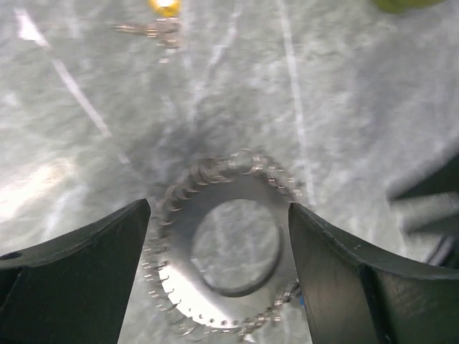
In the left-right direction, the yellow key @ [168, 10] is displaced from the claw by 45 mm to the left.
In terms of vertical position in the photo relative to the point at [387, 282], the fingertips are further up.
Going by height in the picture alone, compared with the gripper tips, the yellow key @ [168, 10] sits higher.
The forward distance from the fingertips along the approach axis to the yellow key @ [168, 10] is 162 mm.
